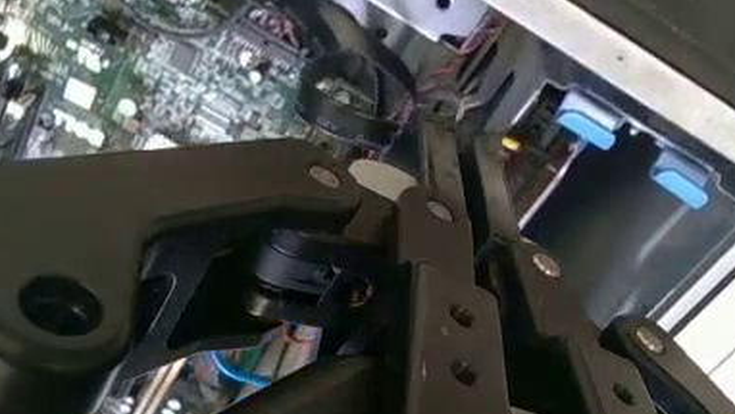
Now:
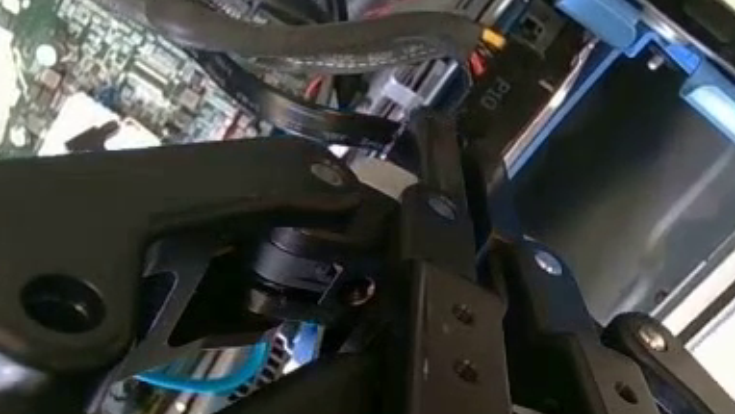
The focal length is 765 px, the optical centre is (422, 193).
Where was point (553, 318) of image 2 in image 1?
on the gripper
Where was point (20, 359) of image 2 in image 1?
on the gripper
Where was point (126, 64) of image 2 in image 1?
[193, 108]
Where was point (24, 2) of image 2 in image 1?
[104, 63]
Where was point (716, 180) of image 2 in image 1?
[685, 217]
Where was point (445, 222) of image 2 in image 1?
on the gripper
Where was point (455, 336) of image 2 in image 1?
on the gripper
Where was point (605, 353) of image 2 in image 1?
on the gripper
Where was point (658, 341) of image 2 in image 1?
on the gripper
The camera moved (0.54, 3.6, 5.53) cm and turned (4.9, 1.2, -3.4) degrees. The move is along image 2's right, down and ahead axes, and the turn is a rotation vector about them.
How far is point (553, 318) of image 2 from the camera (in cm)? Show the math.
Match in image 1: it moves with the camera, so can't triangulate
Depth ≈ 11.1 cm
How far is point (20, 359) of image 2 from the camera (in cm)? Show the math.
Match in image 1: it moves with the camera, so can't triangulate
Depth ≈ 6.5 cm
